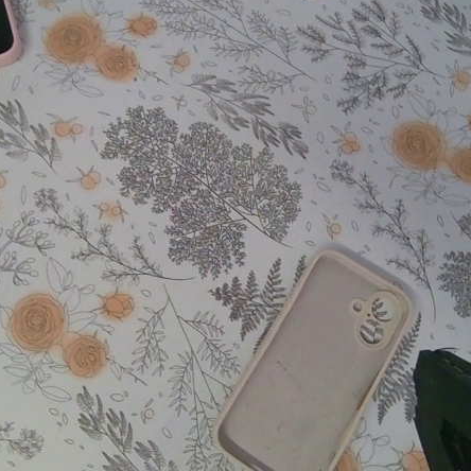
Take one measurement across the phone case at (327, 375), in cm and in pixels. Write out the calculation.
Real span ≈ 7.7 cm
Opposite edges: (264, 340), (367, 398)
Apparent span = √((367 - 264)² + (398 - 340)²) = 118 px
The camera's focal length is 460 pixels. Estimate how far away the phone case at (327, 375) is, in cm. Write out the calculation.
Distance = focal length × real span / apparent span = 460 × 7.7 / 118 = 30.0 cm
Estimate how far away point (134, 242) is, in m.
0.323
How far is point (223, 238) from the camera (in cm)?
32.4
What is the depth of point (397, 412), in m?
0.298
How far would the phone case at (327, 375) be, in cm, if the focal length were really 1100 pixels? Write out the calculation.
Distance = focal length × real span / apparent span = 1100 × 7.7 / 118 = 71.8 cm
